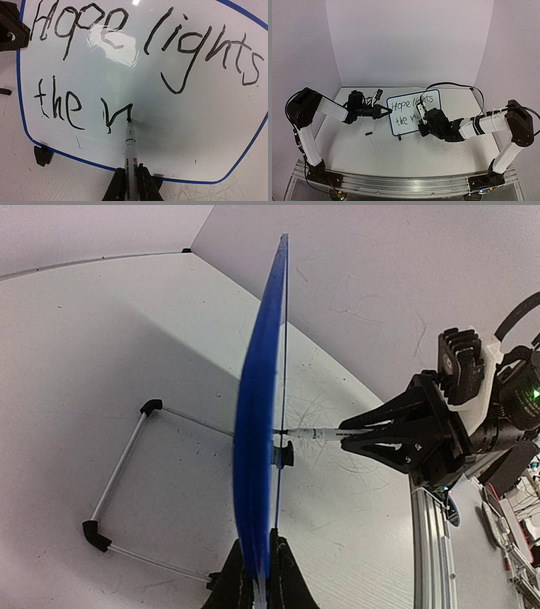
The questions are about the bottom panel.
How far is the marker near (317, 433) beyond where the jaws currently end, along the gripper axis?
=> 0.135 m
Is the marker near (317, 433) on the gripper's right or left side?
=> right
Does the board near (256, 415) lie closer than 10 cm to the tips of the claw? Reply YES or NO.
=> YES
